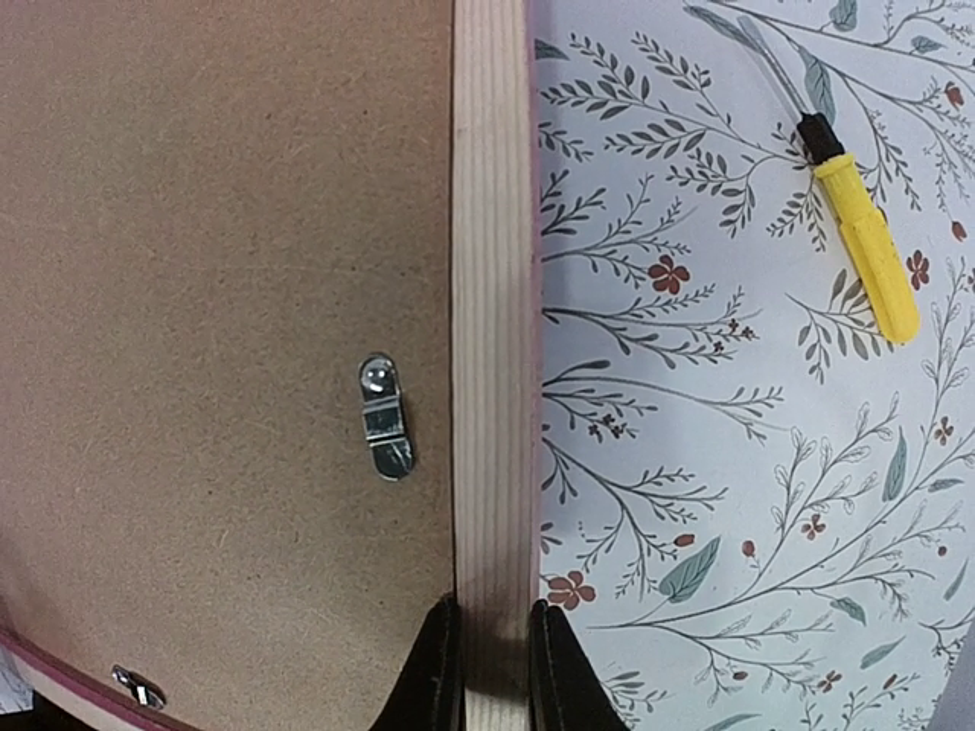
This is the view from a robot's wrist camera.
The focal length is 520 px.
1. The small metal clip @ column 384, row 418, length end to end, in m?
0.034 meters.
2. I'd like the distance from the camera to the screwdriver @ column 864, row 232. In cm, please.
16.1 centimeters.
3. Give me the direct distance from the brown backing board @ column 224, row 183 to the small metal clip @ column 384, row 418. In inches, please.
3.6 inches.
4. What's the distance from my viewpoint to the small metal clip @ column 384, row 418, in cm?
13.9 centimeters.
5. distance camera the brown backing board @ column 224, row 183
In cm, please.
14.4 centimeters.
